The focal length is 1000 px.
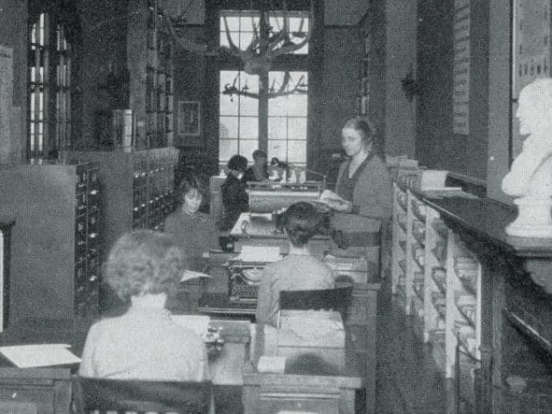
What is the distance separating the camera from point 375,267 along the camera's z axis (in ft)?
22.2

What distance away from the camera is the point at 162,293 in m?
3.26

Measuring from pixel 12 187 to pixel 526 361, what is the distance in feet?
14.4

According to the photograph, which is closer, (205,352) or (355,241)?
(205,352)

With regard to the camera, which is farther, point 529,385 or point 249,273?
point 249,273

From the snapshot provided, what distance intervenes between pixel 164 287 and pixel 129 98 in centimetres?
1004

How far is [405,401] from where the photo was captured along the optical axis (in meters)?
6.28

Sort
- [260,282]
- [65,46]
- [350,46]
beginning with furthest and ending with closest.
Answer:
[350,46], [65,46], [260,282]

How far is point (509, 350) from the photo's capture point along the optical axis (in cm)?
424

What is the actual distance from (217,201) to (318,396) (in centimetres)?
916

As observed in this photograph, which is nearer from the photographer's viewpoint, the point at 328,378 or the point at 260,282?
the point at 328,378

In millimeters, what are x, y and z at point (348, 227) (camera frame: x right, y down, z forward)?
(524, 148, 7197)

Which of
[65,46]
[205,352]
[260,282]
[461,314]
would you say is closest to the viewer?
[205,352]

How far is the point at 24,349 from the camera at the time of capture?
12.5 feet

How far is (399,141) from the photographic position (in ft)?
43.8

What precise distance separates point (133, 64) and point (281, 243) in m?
7.03

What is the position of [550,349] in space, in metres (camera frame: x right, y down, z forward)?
(0.99, 0.51, 3.60)

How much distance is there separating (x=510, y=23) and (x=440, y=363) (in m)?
2.43

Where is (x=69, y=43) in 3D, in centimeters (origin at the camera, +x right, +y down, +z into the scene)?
(-213, -168, 1039)

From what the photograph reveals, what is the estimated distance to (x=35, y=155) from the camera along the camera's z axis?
9.35 meters

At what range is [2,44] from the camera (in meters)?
8.07

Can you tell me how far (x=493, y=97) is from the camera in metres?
7.31

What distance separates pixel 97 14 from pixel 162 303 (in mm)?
8981
